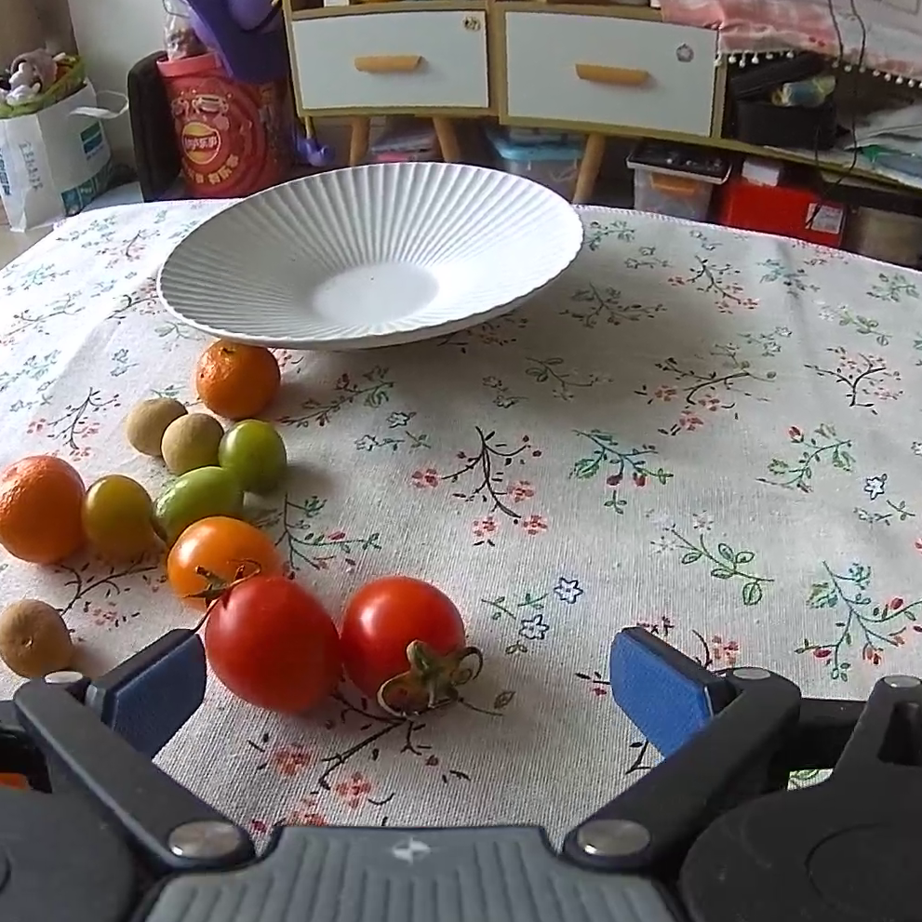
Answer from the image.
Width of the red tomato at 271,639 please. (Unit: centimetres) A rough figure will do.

Around 4 cm across.

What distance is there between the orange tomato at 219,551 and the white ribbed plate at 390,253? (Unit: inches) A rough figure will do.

Looks like 9 in.

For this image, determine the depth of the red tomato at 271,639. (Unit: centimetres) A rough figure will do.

It's 17 cm away.

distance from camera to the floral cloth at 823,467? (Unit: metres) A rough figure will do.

Close to 0.25 m.

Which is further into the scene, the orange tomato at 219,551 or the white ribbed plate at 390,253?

My answer is the white ribbed plate.

